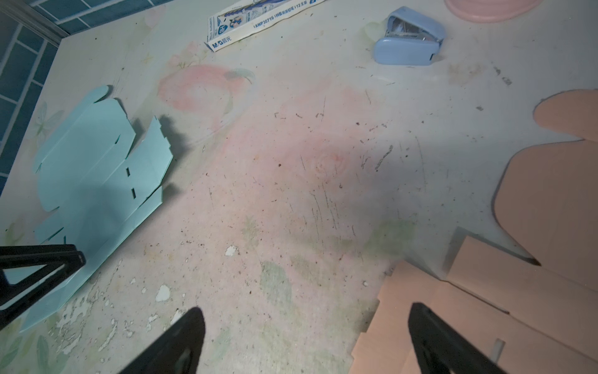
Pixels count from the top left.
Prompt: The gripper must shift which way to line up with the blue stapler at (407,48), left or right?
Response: right

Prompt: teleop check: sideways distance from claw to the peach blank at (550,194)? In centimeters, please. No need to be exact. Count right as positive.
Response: 19

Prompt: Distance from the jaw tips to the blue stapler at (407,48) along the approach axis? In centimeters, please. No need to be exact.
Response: 18

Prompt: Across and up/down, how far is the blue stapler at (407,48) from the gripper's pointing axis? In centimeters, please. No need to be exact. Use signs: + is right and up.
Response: [10, 11]

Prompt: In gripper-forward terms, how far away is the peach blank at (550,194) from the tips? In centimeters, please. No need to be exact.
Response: 8

